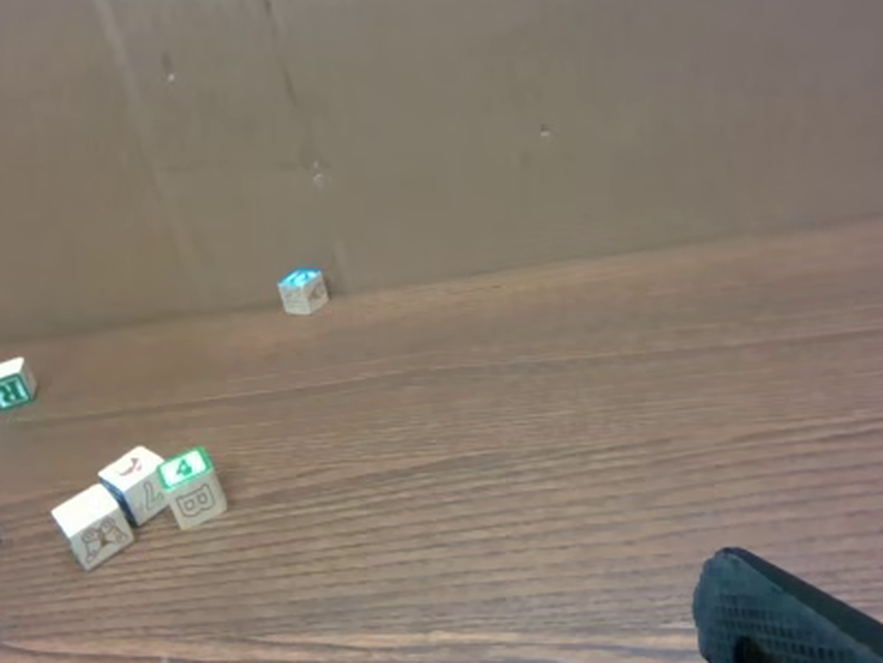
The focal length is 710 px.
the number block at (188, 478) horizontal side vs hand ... left
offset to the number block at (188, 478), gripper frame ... 9.8 cm to the left, 17.3 cm down, 25.1 cm forward
